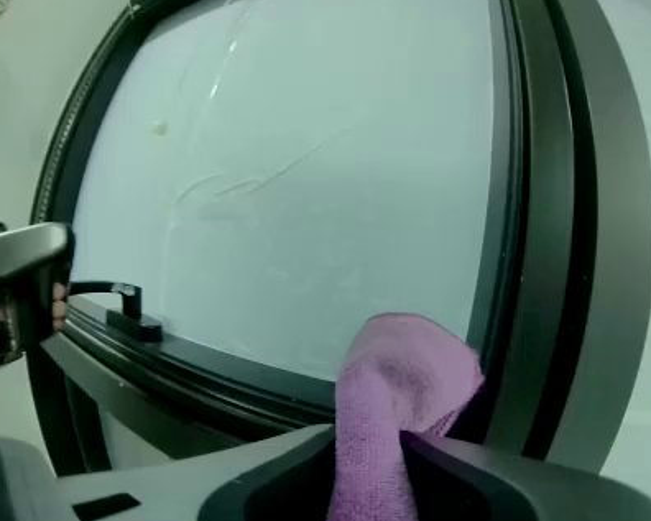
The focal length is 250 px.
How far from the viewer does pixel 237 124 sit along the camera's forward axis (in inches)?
12.50

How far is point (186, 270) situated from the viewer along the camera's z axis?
1.022 feet

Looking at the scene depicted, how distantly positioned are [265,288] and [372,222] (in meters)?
0.129

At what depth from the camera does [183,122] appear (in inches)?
14.34

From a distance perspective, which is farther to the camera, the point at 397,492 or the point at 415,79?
the point at 415,79

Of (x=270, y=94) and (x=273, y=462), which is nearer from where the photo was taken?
(x=273, y=462)

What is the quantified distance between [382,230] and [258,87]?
26.7 cm

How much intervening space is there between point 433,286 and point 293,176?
0.185 m

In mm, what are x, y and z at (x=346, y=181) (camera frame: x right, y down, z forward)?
(19, -79, 250)

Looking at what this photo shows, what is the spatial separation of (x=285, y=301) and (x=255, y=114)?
0.787ft

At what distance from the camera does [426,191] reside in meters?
0.220

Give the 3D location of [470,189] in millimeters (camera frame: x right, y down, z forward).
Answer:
(130, -71, 205)

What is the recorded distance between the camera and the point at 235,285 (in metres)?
0.280

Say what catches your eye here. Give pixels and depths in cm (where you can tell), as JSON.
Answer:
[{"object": "upright mullion", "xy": [546, 219]}, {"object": "cloth", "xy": [390, 433], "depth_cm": 7.8}]

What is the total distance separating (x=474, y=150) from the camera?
208 millimetres

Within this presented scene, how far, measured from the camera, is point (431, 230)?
21.3 cm

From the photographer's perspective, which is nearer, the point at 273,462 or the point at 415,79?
the point at 273,462

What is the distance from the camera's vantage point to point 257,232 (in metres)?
0.278
